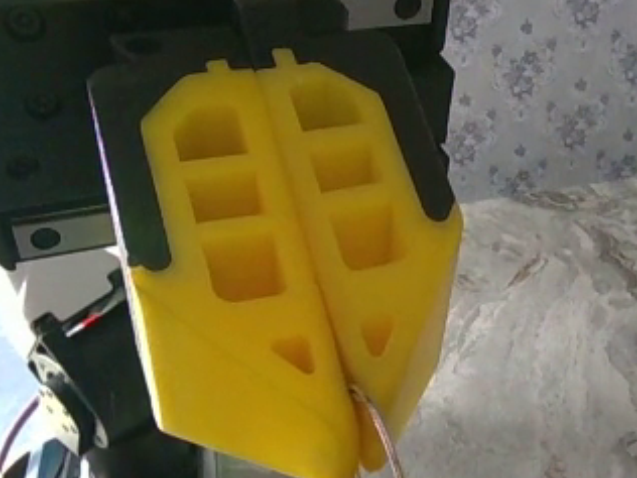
Give an estimate of the distance between the spot at 309,107 and the spot at 291,234. (in inches)
Roughly 1.1 inches.

How far away from the viewer does the spot at 633,299 sit in inches?
Roughly 24.0 inches.

Checking: how far is the spot at 261,325 from my camera right now in inches?
Roughly 4.3 inches.

Please verify whether the lens is less than 10 inches from the spot at 428,164.
Yes.

